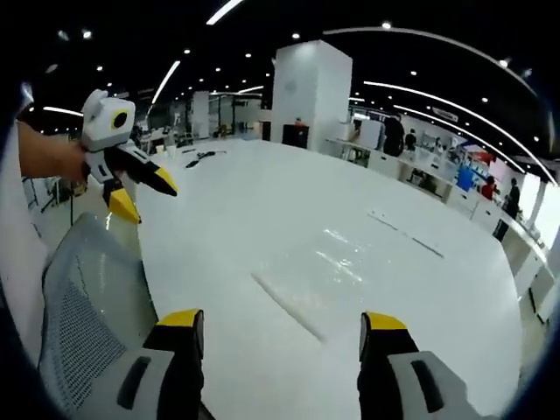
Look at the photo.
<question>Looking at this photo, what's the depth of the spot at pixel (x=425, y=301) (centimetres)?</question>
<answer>25 centimetres</answer>
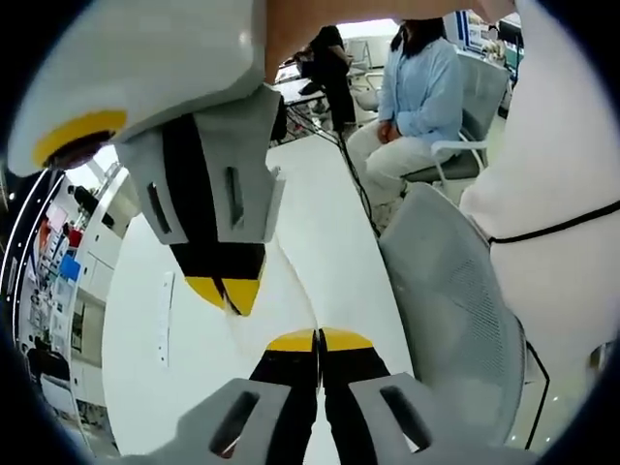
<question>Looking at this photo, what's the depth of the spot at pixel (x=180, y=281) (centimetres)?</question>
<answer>49 centimetres</answer>
